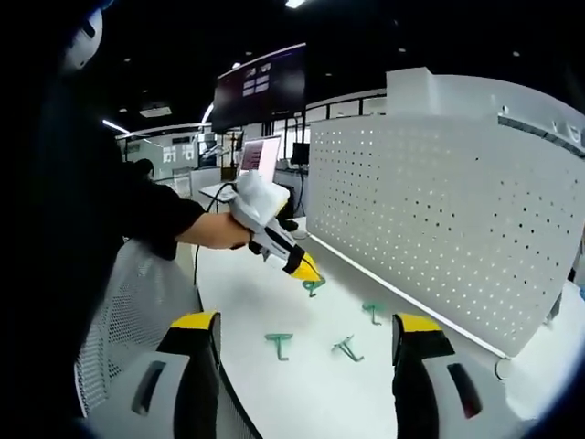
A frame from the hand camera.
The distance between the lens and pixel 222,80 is 79.1 cm.
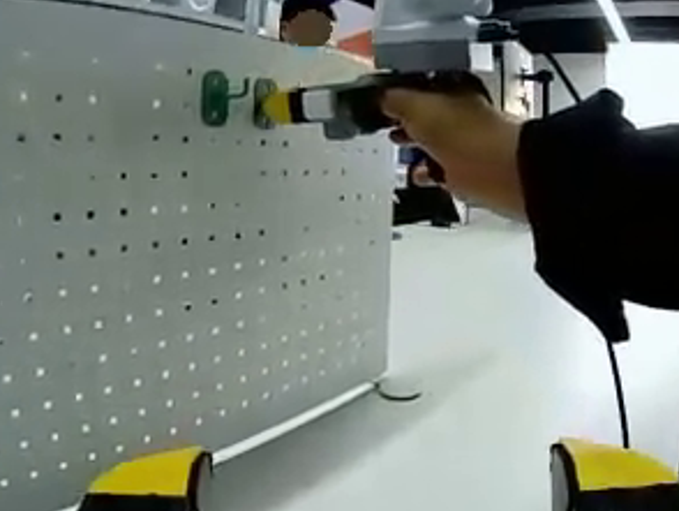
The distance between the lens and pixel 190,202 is 36.1 cm.
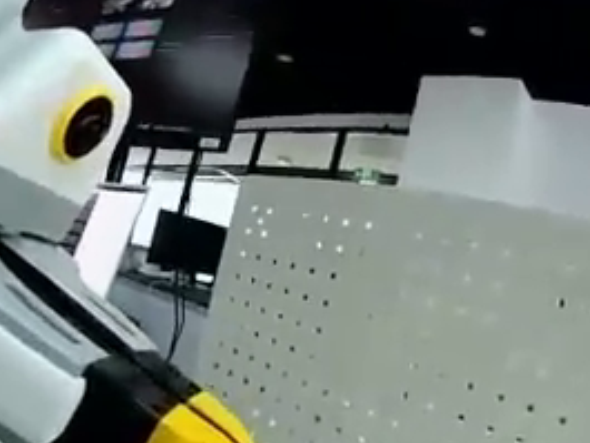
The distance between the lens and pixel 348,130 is 427.8 cm.
